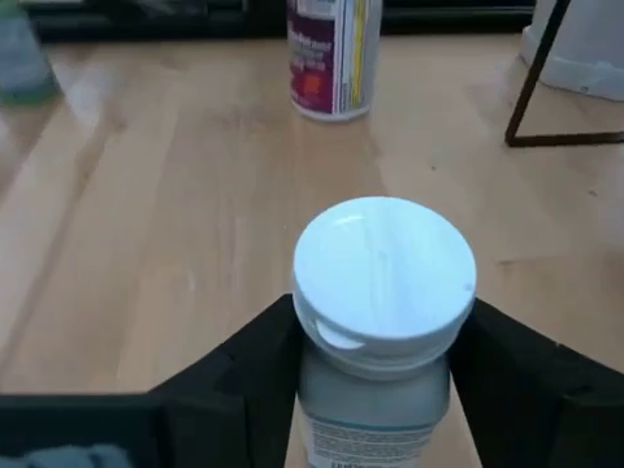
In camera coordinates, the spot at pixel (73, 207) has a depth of 0.26 metres.
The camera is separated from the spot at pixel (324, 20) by 0.27 metres.
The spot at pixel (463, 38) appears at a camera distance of 0.44 metres.
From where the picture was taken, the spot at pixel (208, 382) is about 0.06 metres away.
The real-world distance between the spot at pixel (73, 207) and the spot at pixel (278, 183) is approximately 0.12 metres.
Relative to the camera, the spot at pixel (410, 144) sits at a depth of 0.30 metres.
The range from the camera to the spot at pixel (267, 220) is 0.25 metres.
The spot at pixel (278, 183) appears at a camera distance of 0.27 metres.
